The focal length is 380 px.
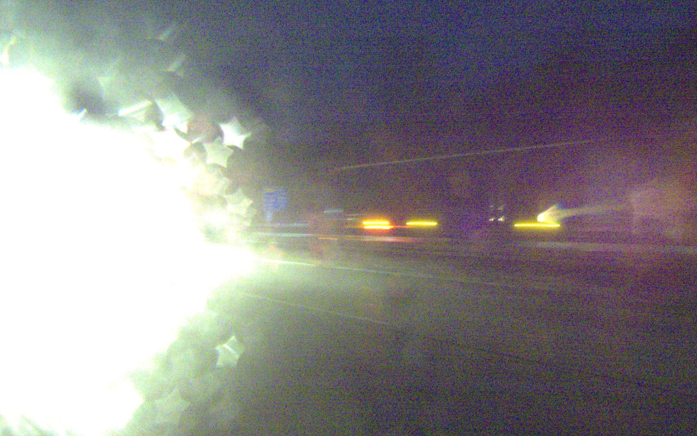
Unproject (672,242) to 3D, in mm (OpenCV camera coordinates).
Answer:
(7416, 543, 8733)

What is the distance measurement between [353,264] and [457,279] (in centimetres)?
348

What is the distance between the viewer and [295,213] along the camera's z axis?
41.0 meters

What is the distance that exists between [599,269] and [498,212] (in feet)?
27.0

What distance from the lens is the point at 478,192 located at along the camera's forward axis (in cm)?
1715

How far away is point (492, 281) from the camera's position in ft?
29.5

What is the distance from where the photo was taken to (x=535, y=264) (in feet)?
30.3

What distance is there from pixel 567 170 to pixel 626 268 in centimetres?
762

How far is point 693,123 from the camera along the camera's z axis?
22457 mm

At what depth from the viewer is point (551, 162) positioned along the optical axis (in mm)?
15255

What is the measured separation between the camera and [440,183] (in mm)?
18407

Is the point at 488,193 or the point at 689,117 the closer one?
the point at 488,193

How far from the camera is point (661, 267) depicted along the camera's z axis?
7577 mm

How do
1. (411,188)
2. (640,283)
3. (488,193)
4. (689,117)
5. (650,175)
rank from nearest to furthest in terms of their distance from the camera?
(640,283), (650,175), (488,193), (411,188), (689,117)

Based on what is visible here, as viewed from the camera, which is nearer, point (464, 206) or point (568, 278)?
point (568, 278)

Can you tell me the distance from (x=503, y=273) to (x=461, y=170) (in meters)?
9.25

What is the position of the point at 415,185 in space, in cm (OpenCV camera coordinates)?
(341, -162, 1928)

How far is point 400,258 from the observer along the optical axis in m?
11.7

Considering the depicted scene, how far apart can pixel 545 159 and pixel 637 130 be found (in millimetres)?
3047

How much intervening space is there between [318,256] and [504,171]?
8.96m

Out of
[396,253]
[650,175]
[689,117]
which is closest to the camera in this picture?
[396,253]

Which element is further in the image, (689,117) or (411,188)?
(689,117)

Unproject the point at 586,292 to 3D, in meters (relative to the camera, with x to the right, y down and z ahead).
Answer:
(4.78, 1.46, 7.66)
